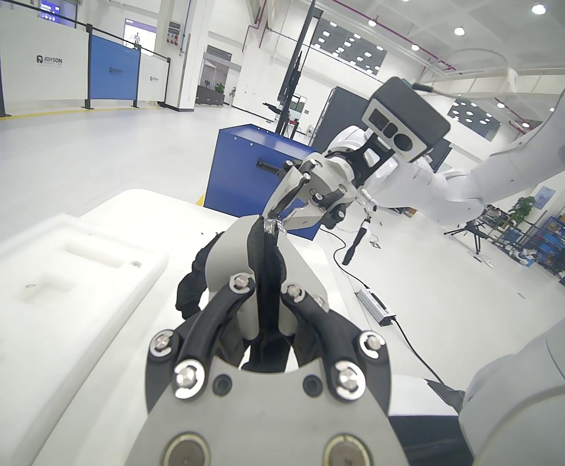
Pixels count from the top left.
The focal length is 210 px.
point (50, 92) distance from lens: 99 in
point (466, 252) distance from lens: 146 in
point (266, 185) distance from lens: 26 in
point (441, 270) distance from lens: 103 in
